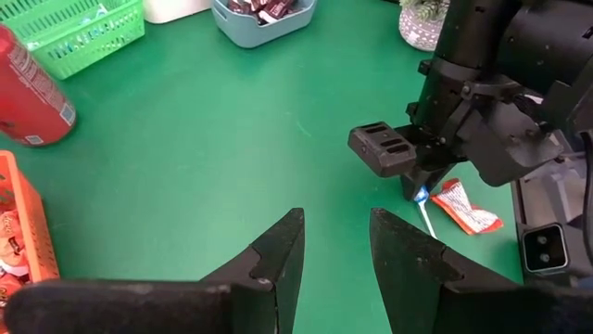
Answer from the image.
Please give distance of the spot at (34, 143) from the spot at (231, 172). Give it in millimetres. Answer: about 201 millimetres
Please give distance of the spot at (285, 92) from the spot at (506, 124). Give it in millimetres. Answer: about 254 millimetres
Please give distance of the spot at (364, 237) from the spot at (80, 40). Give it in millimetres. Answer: about 393 millimetres
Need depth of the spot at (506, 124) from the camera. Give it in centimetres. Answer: about 22.3 centimetres
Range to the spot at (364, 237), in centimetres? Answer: about 31.0 centimetres
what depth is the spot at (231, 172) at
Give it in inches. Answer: about 13.0 inches
